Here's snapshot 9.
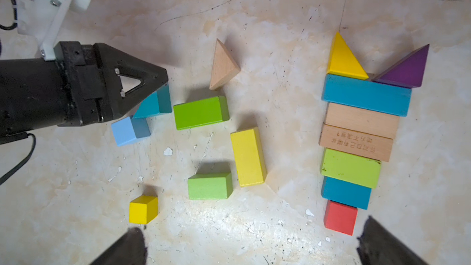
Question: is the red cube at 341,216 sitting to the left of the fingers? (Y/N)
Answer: N

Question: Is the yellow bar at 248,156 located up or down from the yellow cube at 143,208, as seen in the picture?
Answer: up

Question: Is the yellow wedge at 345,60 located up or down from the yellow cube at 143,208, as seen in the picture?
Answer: up

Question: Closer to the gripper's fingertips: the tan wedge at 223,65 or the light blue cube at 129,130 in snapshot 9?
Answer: the tan wedge

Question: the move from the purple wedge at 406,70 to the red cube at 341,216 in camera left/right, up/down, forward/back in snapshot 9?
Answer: left by 58mm, down by 152mm, forward by 23mm

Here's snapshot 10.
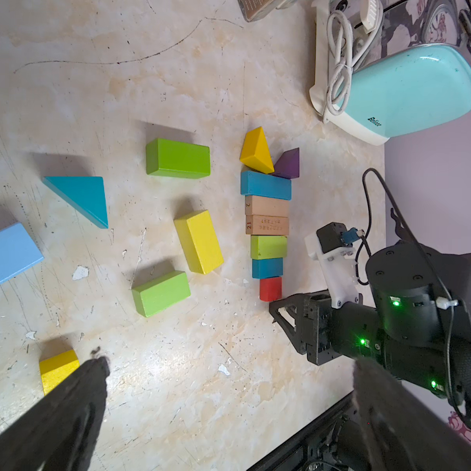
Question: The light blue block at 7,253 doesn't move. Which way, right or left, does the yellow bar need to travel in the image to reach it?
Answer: left

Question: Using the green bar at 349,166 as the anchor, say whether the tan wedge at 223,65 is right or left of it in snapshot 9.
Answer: left

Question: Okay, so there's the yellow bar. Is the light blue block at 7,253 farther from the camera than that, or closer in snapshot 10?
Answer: closer

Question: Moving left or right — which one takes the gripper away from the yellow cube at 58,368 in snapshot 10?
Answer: right

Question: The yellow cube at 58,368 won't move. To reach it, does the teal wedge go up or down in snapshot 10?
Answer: down

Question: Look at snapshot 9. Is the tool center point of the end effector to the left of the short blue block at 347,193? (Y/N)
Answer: Y

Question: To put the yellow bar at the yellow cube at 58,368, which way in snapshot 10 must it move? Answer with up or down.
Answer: down

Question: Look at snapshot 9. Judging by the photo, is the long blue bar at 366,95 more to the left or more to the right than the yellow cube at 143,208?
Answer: right

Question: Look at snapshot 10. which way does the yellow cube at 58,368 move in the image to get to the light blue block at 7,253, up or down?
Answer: up

